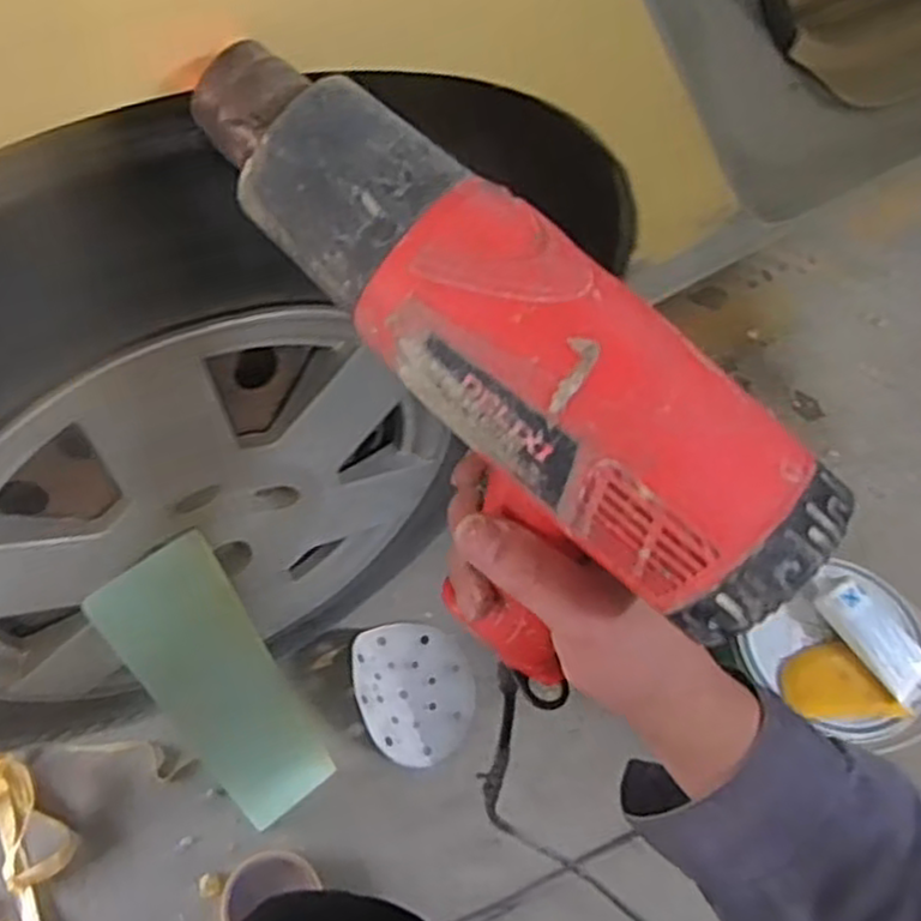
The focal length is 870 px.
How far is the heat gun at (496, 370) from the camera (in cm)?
32.4
